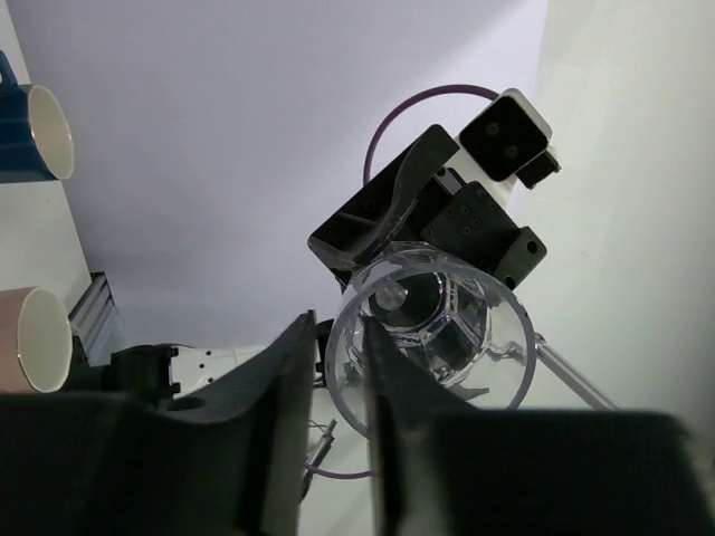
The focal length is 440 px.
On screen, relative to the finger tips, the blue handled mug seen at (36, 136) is higher.
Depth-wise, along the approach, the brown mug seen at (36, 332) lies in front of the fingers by 98 millimetres.
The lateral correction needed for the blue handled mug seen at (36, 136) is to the left.
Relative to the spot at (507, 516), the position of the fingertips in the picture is higher.
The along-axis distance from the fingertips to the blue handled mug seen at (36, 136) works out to 253 millimetres.
